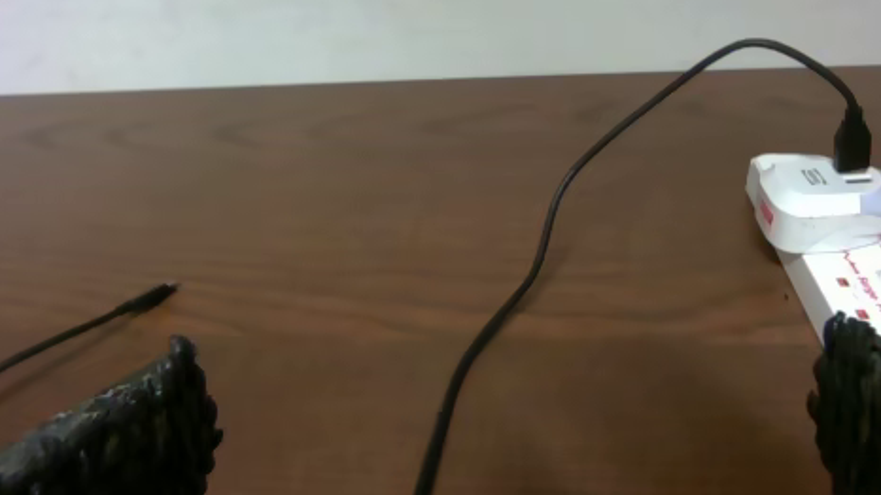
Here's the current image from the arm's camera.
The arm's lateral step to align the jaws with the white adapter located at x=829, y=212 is 16.7 cm right.
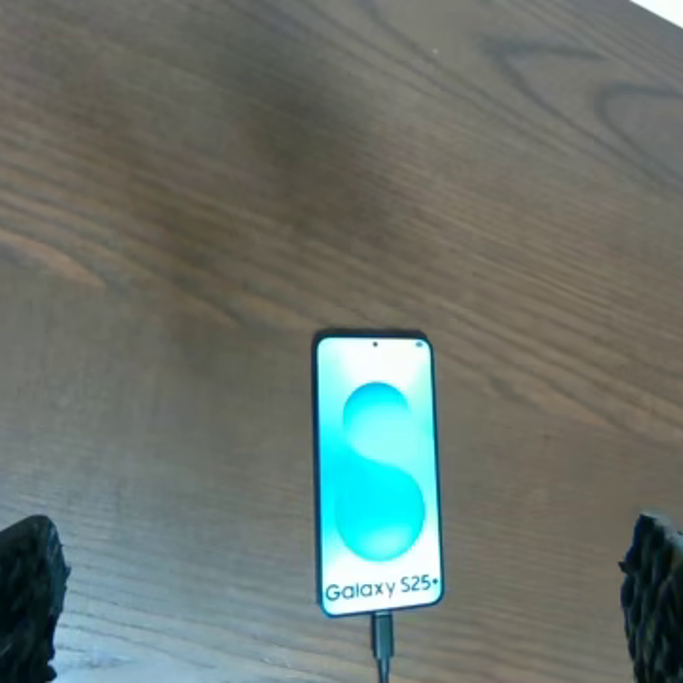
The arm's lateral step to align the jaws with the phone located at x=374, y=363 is 1.1 cm right.
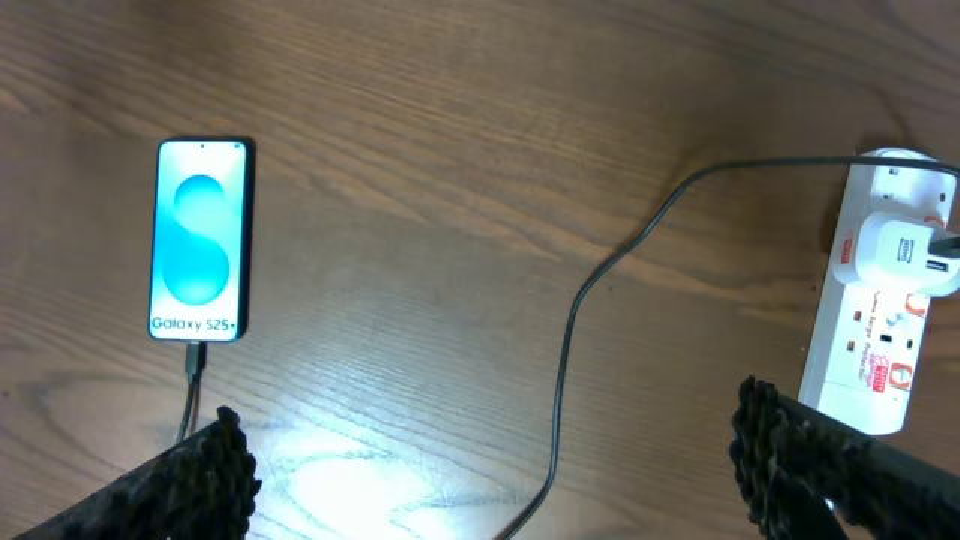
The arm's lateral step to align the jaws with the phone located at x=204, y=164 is 21.4 cm left.
